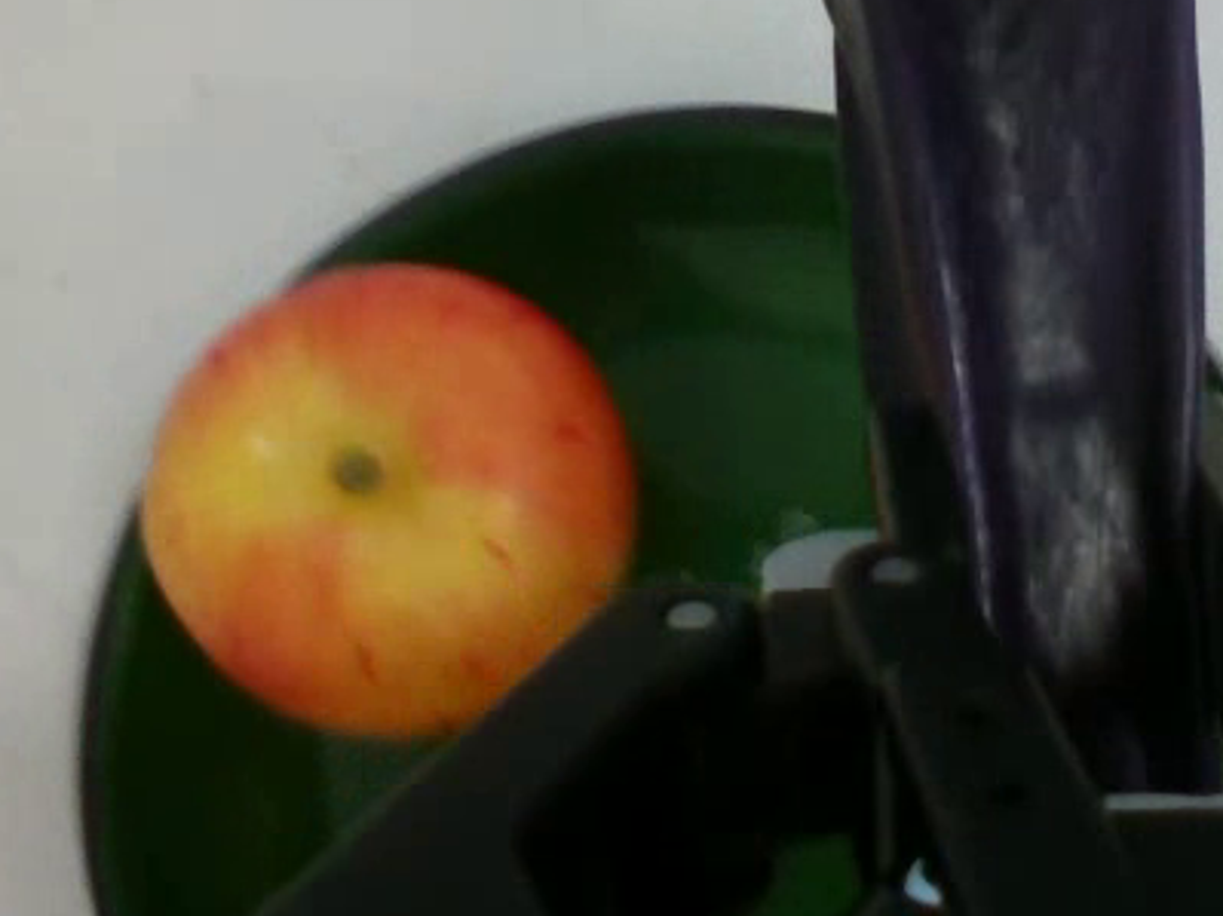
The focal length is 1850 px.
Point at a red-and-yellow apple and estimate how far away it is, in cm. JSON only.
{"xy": [384, 494], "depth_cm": 30.3}
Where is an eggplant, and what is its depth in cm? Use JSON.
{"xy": [1016, 176], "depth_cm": 17.3}
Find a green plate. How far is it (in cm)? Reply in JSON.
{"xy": [691, 277], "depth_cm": 36.8}
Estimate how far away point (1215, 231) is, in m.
0.375
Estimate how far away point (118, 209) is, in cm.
40.3
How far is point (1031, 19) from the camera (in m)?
0.172
